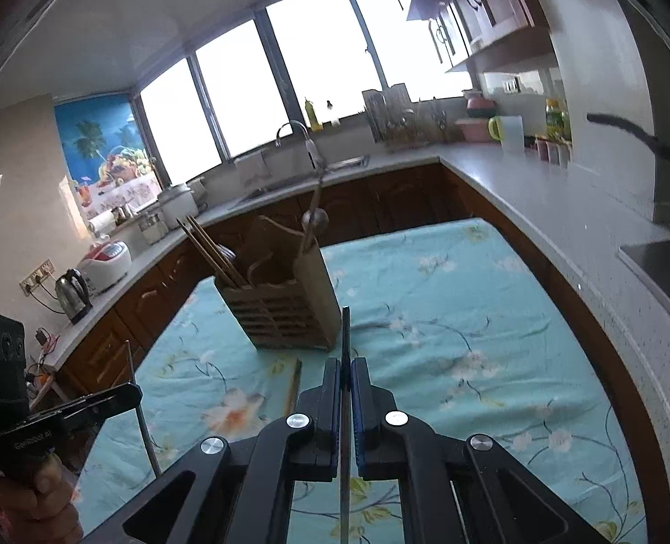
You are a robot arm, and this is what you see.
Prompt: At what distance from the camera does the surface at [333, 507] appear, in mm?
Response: about 185 mm

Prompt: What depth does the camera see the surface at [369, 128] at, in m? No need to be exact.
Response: about 1.60 m

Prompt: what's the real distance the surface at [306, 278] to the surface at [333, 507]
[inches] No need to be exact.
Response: about 10 in

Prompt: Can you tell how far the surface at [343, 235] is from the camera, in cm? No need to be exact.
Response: about 140 cm

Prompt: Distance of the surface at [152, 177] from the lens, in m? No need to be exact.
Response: about 1.97 m

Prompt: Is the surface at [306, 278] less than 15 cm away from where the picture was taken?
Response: no

